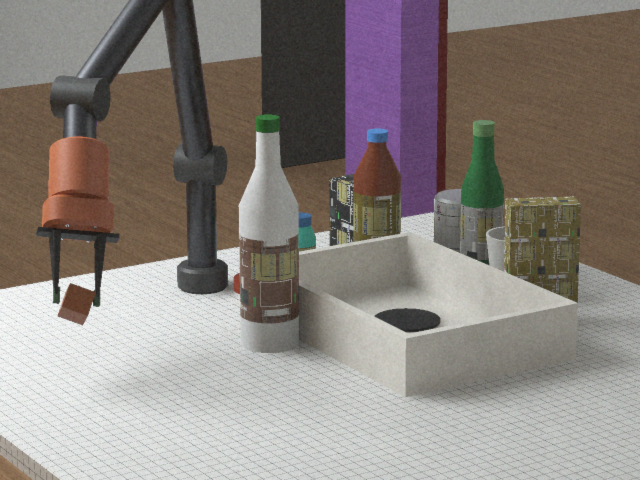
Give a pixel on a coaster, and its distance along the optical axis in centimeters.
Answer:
(410, 319), 277.7 centimeters

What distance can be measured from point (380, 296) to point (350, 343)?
0.287m

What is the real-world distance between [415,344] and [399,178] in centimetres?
47.8

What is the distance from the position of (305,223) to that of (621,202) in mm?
3119

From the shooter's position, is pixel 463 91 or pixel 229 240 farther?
pixel 463 91

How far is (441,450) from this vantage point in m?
2.352

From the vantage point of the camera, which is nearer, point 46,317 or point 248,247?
point 248,247

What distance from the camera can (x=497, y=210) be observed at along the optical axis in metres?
2.911

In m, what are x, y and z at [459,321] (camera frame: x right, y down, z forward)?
(0.186, 0.109, 2.781)

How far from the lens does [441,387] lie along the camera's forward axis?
2.541 meters

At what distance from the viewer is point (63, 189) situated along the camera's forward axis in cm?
255.7

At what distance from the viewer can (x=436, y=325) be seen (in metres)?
2.759

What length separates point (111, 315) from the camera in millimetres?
2820

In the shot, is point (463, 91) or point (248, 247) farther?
point (463, 91)

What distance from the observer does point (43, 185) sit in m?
6.105

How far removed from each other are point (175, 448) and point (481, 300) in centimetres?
59.1

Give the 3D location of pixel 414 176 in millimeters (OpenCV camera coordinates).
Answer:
(195, -131, 4295)

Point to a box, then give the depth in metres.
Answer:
(544, 242), 2.736 metres

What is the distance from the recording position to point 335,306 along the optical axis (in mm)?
2627
